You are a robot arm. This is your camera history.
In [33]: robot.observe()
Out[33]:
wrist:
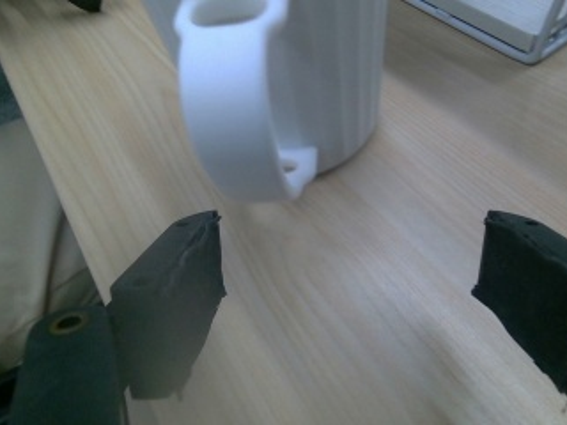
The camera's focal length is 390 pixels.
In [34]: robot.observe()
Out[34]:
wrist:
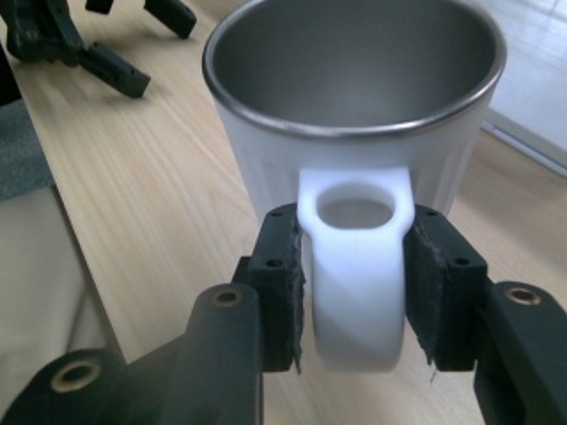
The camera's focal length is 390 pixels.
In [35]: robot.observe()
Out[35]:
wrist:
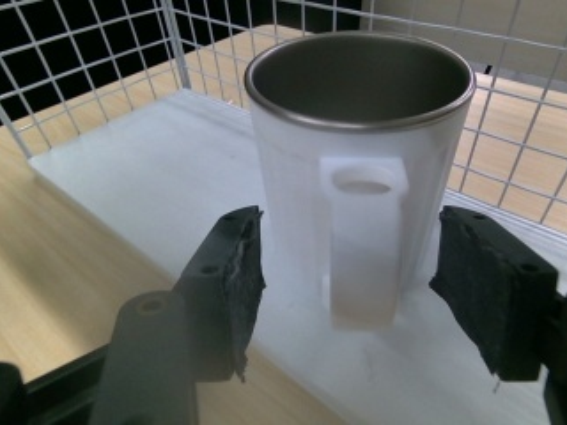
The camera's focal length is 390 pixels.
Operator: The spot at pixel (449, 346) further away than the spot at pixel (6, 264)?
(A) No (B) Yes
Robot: (A)
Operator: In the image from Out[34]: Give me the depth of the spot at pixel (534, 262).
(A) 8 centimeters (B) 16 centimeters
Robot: (B)
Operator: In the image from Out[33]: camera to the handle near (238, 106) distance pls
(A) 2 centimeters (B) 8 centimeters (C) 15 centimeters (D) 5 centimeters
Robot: (B)
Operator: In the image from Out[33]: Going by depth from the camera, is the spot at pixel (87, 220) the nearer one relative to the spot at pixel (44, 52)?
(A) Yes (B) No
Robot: (A)
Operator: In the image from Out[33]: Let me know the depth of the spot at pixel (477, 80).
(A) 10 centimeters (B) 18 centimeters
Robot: (B)
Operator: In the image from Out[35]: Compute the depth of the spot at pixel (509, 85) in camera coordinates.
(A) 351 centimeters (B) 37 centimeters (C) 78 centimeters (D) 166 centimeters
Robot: (B)
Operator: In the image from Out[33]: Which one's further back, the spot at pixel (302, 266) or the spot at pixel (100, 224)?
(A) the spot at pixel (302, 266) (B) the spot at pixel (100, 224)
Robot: (B)
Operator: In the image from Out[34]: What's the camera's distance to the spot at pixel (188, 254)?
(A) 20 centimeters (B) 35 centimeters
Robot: (A)
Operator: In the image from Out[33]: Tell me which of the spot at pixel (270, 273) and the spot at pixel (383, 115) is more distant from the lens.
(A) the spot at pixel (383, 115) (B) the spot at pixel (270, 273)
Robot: (A)
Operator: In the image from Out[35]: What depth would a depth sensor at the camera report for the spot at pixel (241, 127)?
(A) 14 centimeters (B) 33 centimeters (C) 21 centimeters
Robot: (B)
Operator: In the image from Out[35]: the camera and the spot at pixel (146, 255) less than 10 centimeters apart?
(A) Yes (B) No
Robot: (B)
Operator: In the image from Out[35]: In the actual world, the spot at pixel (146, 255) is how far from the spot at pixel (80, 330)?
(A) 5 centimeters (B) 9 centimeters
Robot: (A)
